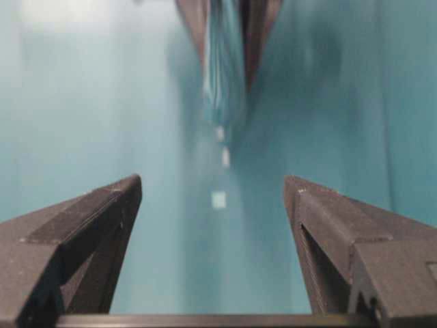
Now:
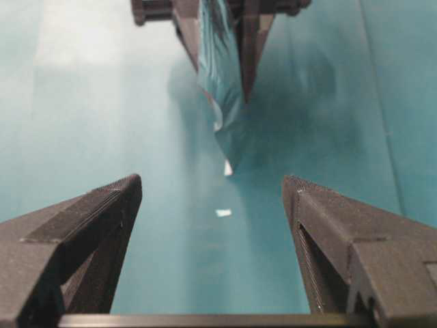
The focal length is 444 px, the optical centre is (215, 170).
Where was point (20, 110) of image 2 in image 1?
[7, 85]
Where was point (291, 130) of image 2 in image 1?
[295, 117]
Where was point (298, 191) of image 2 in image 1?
on the gripper
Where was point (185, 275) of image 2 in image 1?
[181, 266]
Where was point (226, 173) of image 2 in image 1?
[225, 161]
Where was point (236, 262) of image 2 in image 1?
[232, 254]
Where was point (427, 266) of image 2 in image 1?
on the gripper
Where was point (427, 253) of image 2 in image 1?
on the gripper
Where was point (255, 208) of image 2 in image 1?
[253, 200]
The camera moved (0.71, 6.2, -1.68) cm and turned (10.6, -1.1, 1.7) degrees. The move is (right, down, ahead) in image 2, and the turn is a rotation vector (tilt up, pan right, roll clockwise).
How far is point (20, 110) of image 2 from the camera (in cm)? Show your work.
Same point in image 1: (7, 85)
Lens distortion: small
Corrected for the turn = (7, 85) rotated by (-10.6, 1.1, -1.7) degrees = (19, 174)
Parallax in y = 174 - 110 = 64 px
Pixels from centre = 174 - 170 = 4 px
Depth = (focal length * move down - pixels from centre * move ahead) / parallax = (444 * 6.2 - 4 * (-1.68)) / 64 = (2752.8 - (-6.72)) / 64 = 2759.52 / 64 = 43.1 cm
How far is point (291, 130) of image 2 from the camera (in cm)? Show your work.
Same point in image 1: (295, 117)
Lens distortion: small
Corrected for the turn = (295, 117) rotated by (-10.6, 1.1, -1.7) degrees = (303, 197)
Parallax in y = 197 - 130 = 67 px
Pixels from centre = 197 - 170 = 27 px
Depth = (focal length * move down - pixels from centre * move ahead) / parallax = (444 * 6.2 - 27 * (-1.68)) / 67 = (2752.8 - (-45.36)) / 67 = 2798.16 / 67 = 41.8 cm
